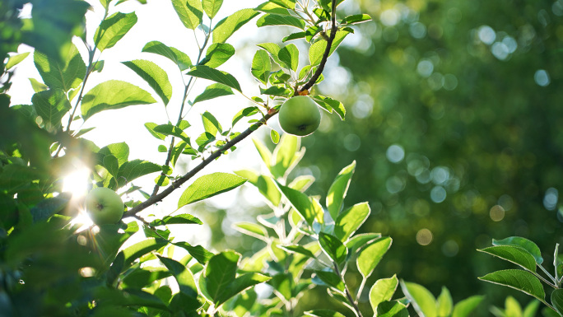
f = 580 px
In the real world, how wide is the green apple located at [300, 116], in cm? 4.9
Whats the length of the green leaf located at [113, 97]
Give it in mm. 81
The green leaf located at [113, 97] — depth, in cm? 68.5
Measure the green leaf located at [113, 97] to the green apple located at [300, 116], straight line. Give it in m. 0.222
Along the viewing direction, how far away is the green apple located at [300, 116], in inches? 26.7
